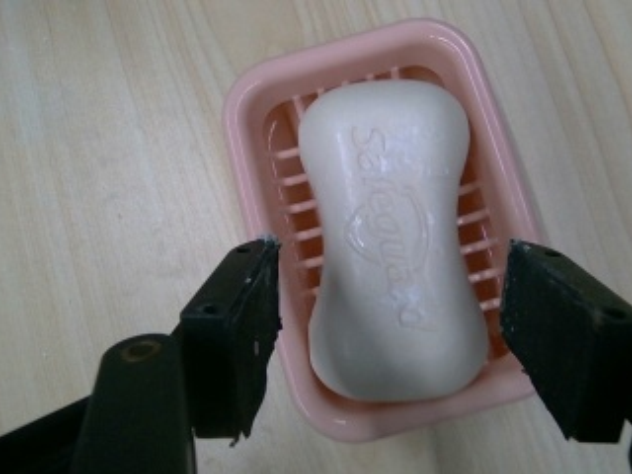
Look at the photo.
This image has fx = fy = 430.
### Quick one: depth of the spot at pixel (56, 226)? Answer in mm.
177 mm

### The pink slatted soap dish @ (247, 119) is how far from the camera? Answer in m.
0.137 m

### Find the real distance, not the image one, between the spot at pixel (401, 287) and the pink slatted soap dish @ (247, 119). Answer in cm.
7.2 cm

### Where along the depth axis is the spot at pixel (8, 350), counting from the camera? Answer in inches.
6.9 in

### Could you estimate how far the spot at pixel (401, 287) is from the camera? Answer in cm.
10.9 cm

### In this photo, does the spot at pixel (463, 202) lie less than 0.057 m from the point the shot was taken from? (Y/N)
N

